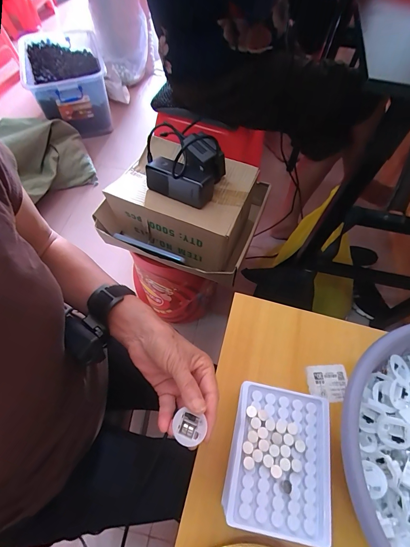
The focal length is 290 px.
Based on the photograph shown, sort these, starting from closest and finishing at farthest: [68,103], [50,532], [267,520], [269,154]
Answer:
[267,520]
[50,532]
[68,103]
[269,154]

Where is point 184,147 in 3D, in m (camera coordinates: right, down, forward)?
(-0.037, -0.230, 0.534)

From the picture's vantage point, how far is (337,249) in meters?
0.64

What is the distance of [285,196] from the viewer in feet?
3.38

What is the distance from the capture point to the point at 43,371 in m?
0.29

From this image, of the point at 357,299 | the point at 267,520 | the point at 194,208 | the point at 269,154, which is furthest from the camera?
the point at 269,154

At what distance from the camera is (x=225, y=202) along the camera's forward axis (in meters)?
0.56

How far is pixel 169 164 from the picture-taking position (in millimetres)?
546

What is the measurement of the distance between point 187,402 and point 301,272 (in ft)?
1.80

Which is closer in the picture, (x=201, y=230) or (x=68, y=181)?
(x=201, y=230)

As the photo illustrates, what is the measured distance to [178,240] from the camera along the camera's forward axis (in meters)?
0.58

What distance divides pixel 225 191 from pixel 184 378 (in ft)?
1.31

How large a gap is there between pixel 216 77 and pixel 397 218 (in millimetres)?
476

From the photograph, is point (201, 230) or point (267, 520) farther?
point (201, 230)

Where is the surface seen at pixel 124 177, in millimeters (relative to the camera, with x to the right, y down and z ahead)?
(-162, -192, 586)

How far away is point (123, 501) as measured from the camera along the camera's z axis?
396mm

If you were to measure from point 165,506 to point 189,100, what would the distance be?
0.77 meters

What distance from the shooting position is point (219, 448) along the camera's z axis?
1.251 feet

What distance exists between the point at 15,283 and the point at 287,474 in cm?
31.0

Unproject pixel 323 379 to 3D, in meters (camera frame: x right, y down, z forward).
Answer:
(0.165, 0.147, 0.405)

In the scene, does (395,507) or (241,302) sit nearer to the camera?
(395,507)

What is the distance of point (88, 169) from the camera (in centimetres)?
116.3

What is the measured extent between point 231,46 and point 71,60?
1.07 m
